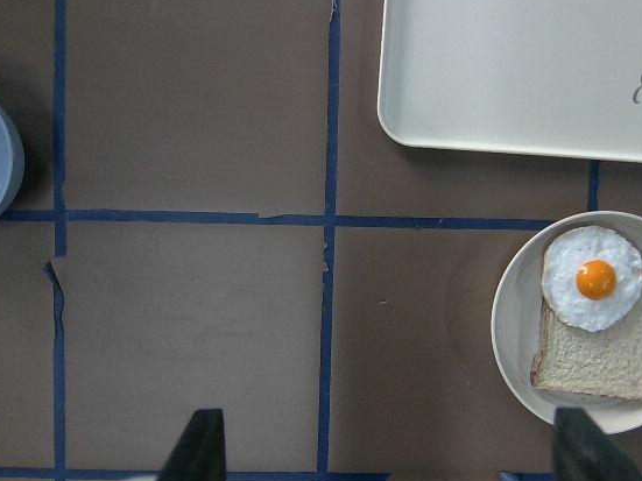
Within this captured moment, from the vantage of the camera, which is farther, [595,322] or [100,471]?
[100,471]

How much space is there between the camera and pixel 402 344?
1.616 feet

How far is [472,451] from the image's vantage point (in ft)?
1.64

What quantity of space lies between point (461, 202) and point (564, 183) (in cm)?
9.5

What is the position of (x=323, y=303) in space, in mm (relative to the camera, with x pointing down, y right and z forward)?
(57, 2, 491)

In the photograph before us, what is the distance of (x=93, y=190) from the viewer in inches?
19.14

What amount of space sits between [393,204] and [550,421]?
234 millimetres

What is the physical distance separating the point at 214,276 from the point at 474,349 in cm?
24.5

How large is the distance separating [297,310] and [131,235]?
0.534 feet

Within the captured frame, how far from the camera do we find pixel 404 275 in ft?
1.60

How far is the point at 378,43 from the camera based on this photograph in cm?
47.4

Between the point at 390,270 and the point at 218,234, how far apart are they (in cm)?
15.8

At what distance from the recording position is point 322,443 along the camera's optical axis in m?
0.50

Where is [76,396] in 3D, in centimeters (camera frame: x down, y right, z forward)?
(14.1, -22.1, 49.9)

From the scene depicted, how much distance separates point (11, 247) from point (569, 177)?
19.84 inches

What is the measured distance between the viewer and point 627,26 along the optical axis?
18.48 inches

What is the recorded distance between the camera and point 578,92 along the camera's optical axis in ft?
1.55

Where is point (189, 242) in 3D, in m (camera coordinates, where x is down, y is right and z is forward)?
(0.002, -0.118, 0.489)

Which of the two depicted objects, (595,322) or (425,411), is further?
(425,411)

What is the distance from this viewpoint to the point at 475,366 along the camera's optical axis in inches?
19.39

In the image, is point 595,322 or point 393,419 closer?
point 595,322
